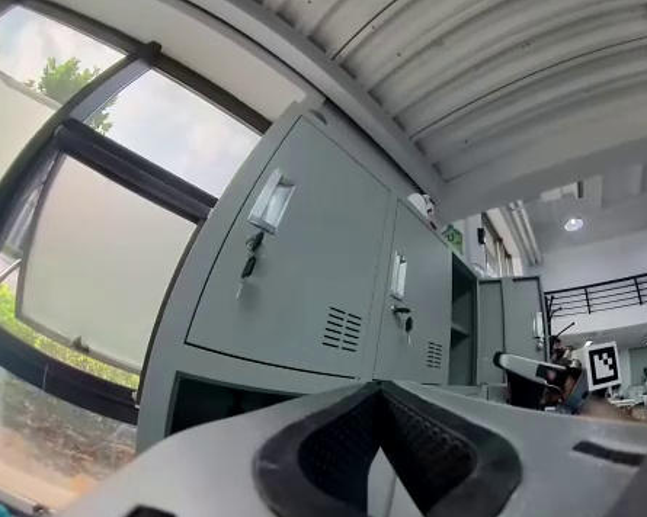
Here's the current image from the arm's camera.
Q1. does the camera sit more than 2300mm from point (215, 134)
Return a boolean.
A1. False

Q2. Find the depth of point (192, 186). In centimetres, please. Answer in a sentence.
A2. The range from the camera to point (192, 186) is 92.8cm.

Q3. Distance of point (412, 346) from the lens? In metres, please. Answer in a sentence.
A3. The estimated depth of point (412, 346) from the camera is 0.422m.

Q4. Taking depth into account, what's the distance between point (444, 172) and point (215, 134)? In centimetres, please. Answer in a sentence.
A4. From point (444, 172) to point (215, 134) it is 157.7cm.

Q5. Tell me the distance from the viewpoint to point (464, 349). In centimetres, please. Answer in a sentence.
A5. In this image, the depth of point (464, 349) is roughly 69.7cm.

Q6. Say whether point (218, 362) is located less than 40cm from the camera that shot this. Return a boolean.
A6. True

